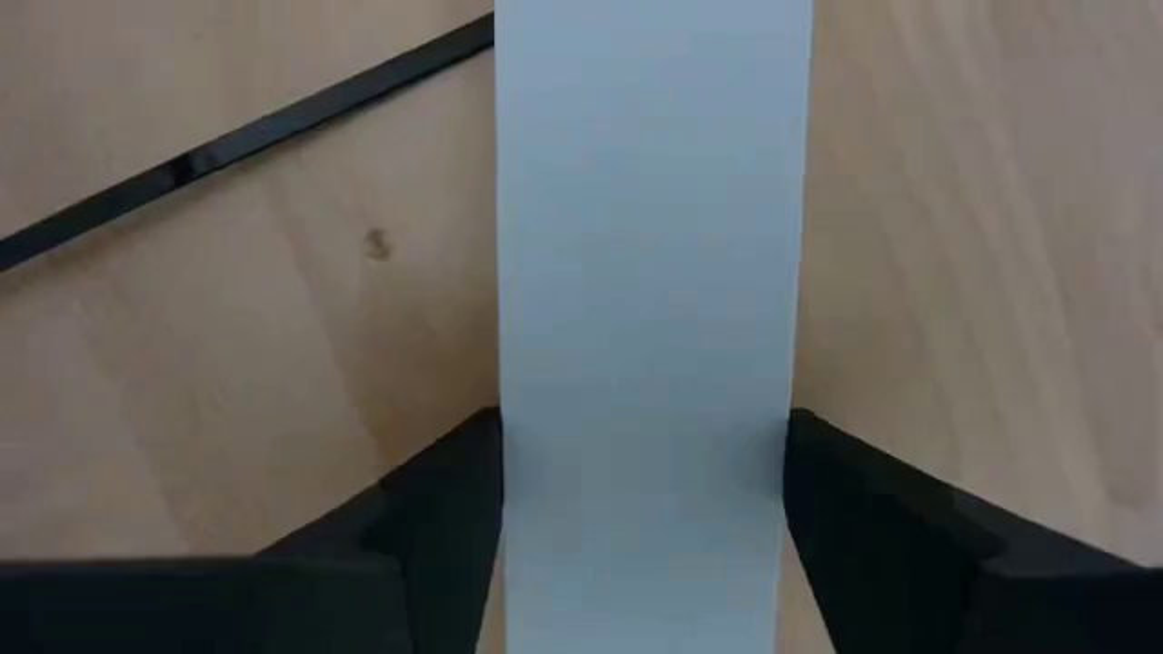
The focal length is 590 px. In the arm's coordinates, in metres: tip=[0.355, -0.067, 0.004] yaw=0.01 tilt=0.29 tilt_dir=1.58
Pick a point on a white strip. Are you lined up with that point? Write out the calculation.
White strip: at (651, 88)
Spot straight below the gripper: (649, 428)
Error right in the picture ≈ 0.000 m
Error up in the picture ≈ 0.060 m
Picture right, in the arm's axes = (cos(yaw), sin(yaw)) = (cos(0.01), sin(0.01)) = (1.000, 0.010)
Picture up, in the arm's axes = (-sin(yaw), cos(yaw)) = (-0.010, 1.000)
Move = error right * picture right + error up * picture up = 0.000 * (1.000, 0.010) + 0.060 * (-0.010, 1.000) = (-0.001, 0.060) m
Goal = tip + move = (0.355, -0.067) + (-0.001, 0.060) = (0.354, -0.007) m
Length of the move = sqrt((-0.001)^2 + 0.060^2) = 0.060 m
Lined up (within 0.02 m)? 0.060 >= 0.02, so no
